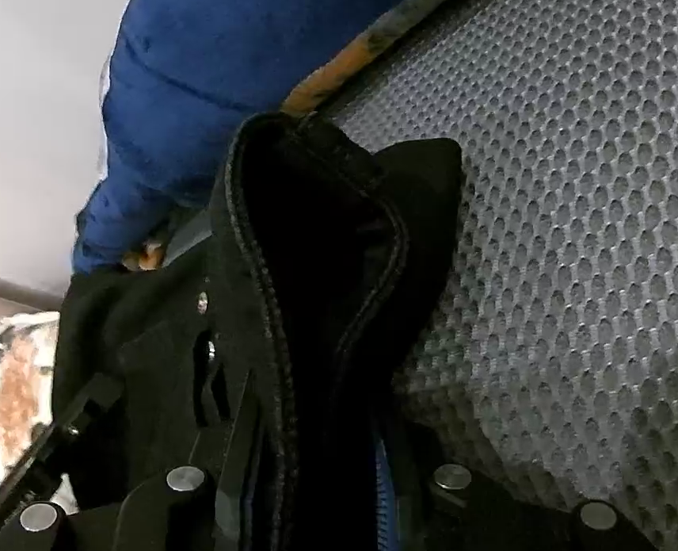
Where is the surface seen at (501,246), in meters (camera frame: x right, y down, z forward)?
(0.044, -0.008, 0.127)

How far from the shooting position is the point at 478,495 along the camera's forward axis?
0.247 feet

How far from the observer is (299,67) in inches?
7.88

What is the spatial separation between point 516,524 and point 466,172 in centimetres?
10.6

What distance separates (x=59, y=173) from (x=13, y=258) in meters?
0.411

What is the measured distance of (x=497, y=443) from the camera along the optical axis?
110 mm

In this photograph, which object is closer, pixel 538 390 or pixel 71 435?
pixel 538 390

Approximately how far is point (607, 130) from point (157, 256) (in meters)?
0.408

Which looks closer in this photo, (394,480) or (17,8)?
(394,480)

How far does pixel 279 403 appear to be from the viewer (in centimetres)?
9.1

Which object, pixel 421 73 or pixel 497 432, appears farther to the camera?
pixel 421 73

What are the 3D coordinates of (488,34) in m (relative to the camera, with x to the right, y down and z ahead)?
(0.053, -0.084, 0.152)

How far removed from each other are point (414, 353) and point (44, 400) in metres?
0.594

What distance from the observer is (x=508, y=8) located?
0.146m

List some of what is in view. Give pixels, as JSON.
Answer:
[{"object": "pants", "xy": [318, 261]}]

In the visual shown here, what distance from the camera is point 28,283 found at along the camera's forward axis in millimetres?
914

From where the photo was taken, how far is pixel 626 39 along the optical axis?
10.5 cm

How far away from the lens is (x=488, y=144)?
0.140 meters
